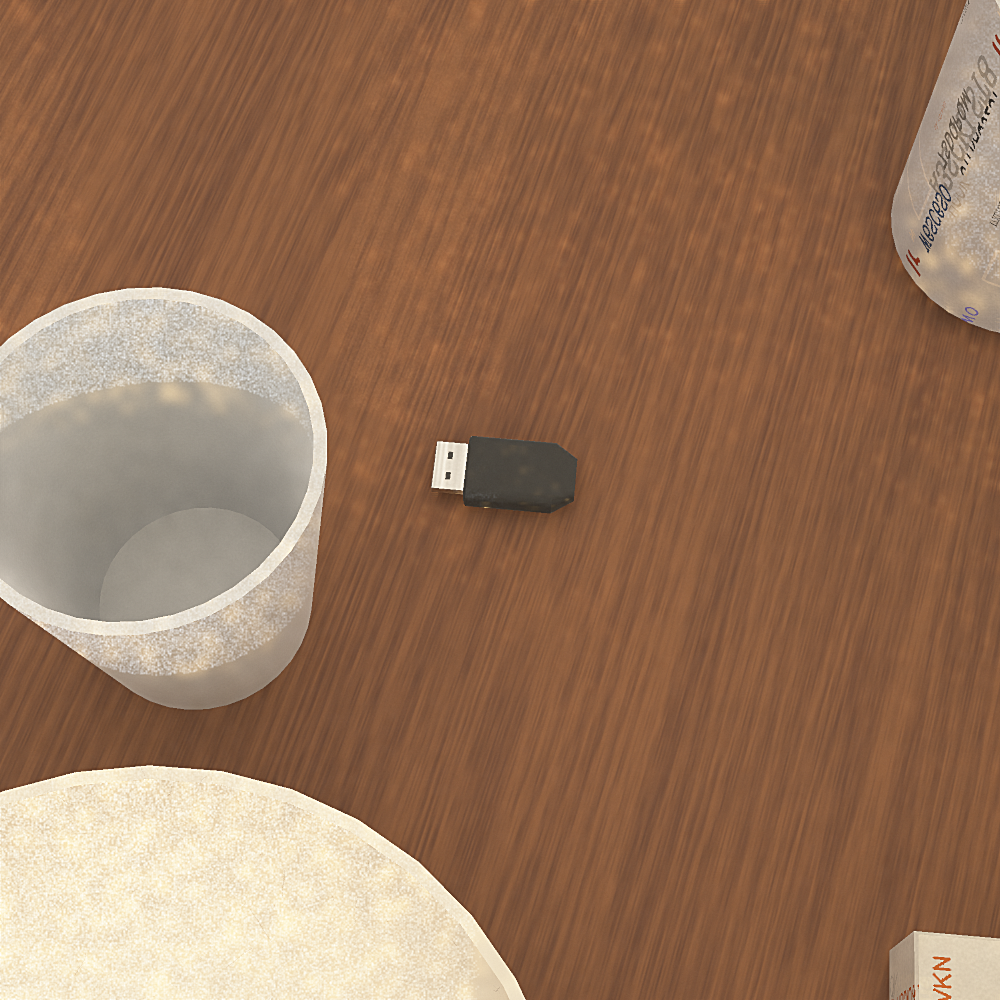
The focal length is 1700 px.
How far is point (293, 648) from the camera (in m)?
0.439
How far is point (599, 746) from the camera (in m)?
0.438
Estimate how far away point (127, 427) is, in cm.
42.4
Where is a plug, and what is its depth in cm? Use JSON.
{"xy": [506, 473], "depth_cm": 46.0}
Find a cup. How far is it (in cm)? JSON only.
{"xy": [162, 491], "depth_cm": 45.0}
